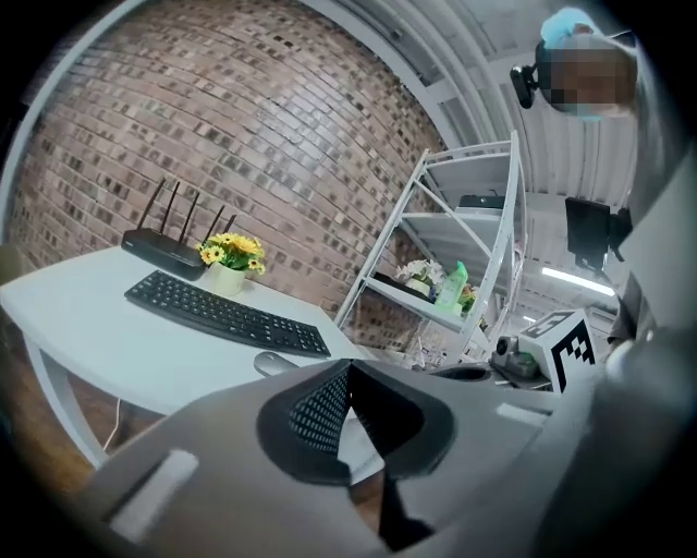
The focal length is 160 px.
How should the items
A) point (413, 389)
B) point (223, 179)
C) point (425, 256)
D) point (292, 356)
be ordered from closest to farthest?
1. point (413, 389)
2. point (292, 356)
3. point (223, 179)
4. point (425, 256)

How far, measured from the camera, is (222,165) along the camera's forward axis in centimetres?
46.6

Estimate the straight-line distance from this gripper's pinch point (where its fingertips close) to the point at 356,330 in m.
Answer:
0.977

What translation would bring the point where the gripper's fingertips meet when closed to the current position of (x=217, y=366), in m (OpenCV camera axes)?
(-0.203, 0.079, 0.079)

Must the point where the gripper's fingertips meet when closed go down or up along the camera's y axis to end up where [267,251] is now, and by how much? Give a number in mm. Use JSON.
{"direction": "up", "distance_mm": 168}

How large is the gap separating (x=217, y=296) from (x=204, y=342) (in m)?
0.131

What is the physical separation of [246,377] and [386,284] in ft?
2.142

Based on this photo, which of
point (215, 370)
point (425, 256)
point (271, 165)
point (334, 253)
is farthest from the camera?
point (425, 256)

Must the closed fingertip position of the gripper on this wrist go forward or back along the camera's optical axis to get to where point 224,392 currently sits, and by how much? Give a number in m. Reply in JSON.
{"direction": "back", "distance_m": 0.059}

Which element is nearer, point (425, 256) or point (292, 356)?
point (292, 356)

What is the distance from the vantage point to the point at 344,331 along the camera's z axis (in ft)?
3.250

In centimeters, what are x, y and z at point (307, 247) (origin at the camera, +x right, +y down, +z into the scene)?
(-18.7, -14.0, 73.9)

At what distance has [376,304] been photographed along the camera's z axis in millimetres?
1071

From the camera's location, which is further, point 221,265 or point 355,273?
point 355,273

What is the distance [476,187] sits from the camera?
2.670 feet

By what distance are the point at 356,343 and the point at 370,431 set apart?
3.484 feet

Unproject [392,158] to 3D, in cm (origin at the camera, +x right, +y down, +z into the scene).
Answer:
(26.5, -71.4, 83.7)

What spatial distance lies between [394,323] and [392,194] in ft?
3.024

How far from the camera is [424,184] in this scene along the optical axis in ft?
3.351

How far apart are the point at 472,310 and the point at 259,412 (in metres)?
0.556

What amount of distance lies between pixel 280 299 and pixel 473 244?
3.131 feet

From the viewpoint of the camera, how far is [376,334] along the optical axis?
1.153m

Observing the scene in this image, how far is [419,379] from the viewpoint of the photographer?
0.239 ft

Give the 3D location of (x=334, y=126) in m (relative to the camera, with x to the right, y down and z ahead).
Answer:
(-0.064, -0.735, 0.631)

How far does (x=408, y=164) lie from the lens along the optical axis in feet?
2.977

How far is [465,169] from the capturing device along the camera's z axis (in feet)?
2.450

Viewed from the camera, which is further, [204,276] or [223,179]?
[223,179]
